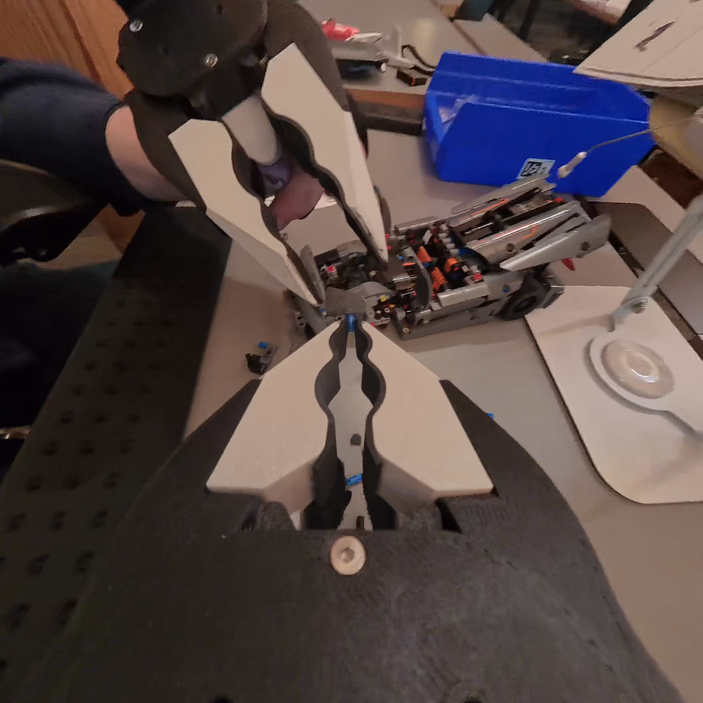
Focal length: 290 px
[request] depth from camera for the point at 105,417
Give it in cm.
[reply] 21.1
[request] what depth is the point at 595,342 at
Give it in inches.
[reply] 11.8
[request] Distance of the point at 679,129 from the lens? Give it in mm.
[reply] 210
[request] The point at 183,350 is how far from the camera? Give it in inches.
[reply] 9.8
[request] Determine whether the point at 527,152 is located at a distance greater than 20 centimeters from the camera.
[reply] Yes.
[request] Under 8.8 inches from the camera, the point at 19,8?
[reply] No.
